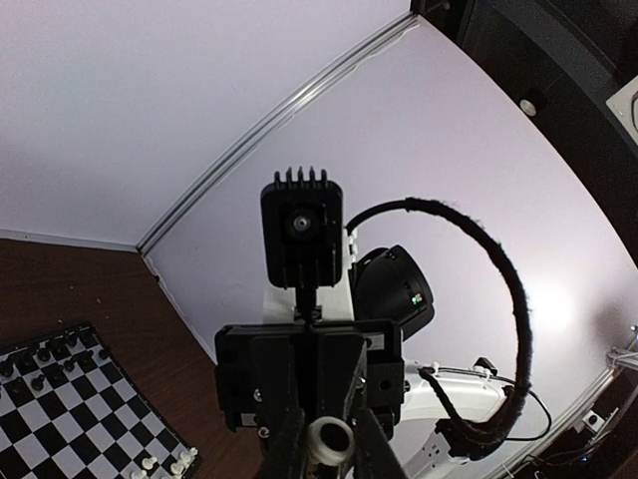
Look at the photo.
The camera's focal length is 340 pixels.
How far does the TCP still need to travel forward to reach the level of the white pawn located at (147, 463) (cm)?
Answer: 12.0 cm.
What left/right and up/down correction puts the white pawn located at (147, 463) dead ahead of the jaws (cm)?
Answer: Left by 23.5 cm, down by 29.8 cm.
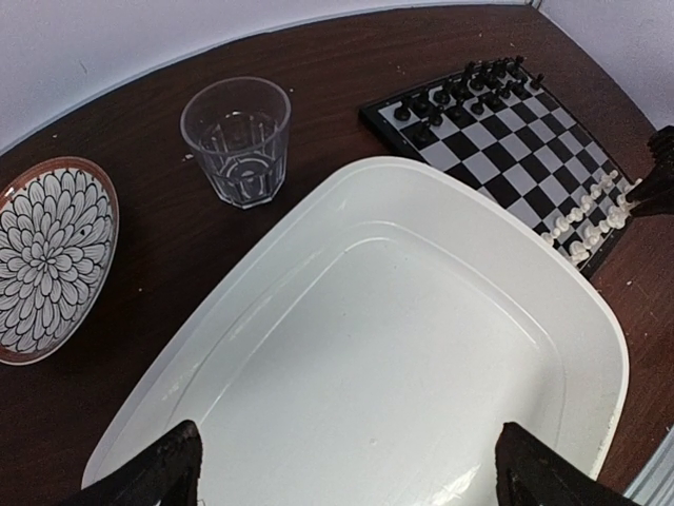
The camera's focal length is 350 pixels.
How far does the TCP still need to travel forward to reach the level of the patterned round plate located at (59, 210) (cm)?
Answer: 20.9 cm.
What left/right and up/down correction puts the patterned round plate dead ahead of the jaws (cm)?
Answer: Left by 29.7 cm, up by 2.1 cm.
